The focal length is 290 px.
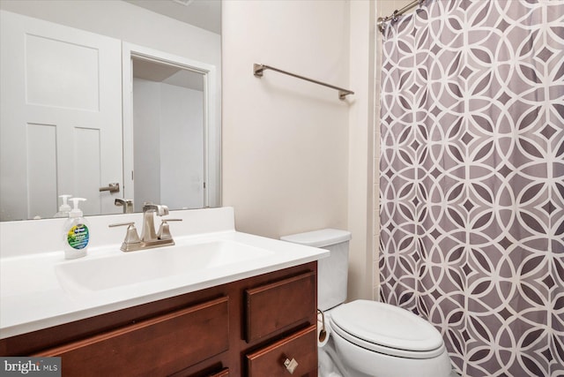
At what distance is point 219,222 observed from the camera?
3.96 feet

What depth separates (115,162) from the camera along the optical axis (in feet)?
3.28

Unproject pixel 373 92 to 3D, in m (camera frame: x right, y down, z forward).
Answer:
(0.53, -0.56, 1.69)

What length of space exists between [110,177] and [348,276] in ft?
4.51

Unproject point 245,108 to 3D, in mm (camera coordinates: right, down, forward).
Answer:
(-165, -362, 1314)

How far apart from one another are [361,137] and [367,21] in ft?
2.14

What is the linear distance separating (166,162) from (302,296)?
710 millimetres

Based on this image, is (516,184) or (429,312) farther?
(429,312)

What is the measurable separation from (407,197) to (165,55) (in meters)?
1.30

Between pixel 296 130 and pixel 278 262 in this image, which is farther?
pixel 296 130

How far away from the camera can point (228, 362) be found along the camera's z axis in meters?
0.67

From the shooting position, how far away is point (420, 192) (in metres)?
1.45

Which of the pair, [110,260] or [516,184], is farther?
[516,184]

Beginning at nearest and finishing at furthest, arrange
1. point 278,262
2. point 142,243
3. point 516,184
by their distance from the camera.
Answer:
point 278,262 < point 142,243 < point 516,184

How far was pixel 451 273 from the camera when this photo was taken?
4.36 feet

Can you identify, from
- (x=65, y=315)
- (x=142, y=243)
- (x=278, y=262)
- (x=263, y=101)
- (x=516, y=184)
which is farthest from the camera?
(x=263, y=101)

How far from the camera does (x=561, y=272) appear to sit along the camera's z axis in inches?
40.3

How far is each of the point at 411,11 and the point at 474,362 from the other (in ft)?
5.65

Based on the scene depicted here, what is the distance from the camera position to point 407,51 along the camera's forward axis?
153cm

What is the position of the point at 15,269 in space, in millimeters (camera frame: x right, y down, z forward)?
(-670, 204, 732)

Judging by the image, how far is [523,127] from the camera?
3.60ft

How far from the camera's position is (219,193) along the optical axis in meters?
1.24

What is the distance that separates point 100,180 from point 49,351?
24.9 inches
